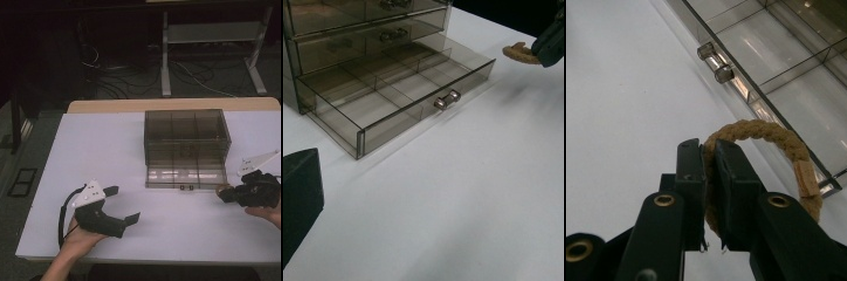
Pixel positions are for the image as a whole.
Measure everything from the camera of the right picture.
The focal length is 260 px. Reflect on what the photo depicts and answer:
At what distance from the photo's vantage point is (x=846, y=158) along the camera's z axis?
17.0 centimetres

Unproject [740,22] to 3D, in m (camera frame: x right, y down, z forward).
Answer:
(0.028, -0.101, 0.222)

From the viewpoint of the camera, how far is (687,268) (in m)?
0.15

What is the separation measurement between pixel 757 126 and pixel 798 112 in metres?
0.10

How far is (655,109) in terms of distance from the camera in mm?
192

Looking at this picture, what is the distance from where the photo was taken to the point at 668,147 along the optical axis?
7.04 inches

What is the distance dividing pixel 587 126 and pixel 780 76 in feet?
0.50

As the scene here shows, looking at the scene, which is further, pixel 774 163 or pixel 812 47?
pixel 812 47

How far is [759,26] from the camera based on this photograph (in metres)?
0.22

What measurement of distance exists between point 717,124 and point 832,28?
4.82 inches

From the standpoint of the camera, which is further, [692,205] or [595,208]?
[595,208]

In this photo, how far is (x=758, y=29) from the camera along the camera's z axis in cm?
21.7

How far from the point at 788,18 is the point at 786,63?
0.155ft

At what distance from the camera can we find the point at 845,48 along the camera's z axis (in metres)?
0.20

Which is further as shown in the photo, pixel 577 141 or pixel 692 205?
pixel 577 141

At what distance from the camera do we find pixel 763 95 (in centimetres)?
15.8

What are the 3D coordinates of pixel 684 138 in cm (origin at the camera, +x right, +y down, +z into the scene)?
(-1.6, -0.1, 18.1)

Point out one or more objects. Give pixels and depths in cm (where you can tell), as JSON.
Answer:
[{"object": "rope ring", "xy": [778, 137]}, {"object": "open bottom drawer", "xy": [807, 111], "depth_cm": 18.5}]
